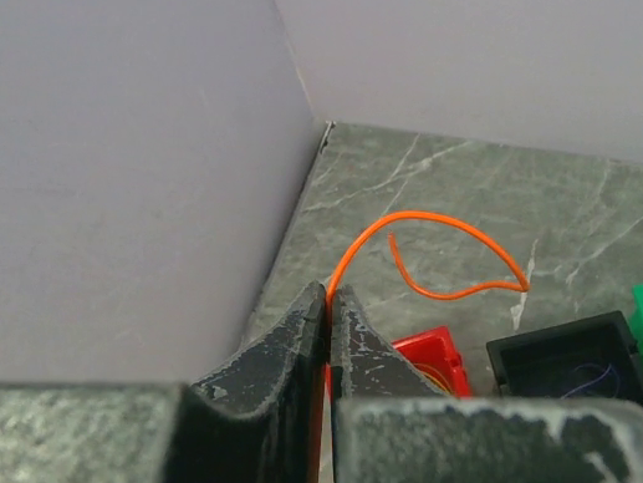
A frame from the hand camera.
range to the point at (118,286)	17.6 inches.
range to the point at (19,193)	13.8 inches.
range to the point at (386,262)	24.1 inches.
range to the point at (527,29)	19.4 inches.
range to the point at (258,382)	3.2 inches.
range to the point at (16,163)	13.6 inches.
